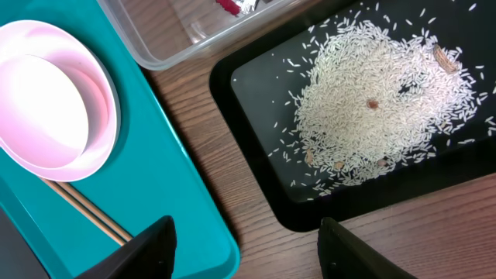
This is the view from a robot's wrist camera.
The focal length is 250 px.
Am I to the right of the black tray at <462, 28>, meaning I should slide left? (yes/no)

no

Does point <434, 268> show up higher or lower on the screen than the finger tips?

lower

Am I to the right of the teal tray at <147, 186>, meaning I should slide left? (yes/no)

yes

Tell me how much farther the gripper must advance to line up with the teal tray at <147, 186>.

19.3 cm

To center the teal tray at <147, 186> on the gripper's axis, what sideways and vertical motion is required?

left: 12.7 cm; down: 11.7 cm

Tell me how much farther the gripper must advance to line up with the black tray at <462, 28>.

16.9 cm

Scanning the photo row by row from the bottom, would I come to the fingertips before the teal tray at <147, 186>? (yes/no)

yes

